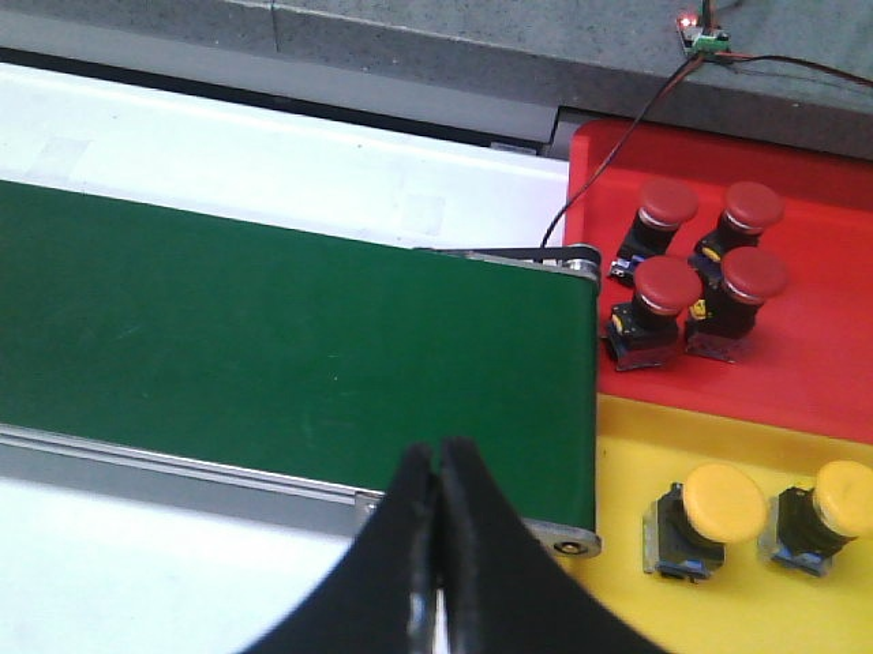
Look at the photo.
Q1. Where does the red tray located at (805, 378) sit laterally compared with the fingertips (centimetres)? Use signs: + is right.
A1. 23.6

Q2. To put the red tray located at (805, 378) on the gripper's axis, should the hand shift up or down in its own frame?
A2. down

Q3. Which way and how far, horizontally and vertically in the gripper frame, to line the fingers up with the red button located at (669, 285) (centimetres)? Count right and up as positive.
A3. 12.8, -4.8

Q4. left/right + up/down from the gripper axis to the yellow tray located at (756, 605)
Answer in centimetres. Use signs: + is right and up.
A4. 16.3, -19.5

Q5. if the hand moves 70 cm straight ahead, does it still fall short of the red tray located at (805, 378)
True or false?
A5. False

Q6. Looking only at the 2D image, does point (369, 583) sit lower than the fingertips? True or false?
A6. True

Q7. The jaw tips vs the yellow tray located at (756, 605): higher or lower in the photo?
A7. Higher

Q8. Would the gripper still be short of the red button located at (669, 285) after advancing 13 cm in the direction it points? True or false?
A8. True

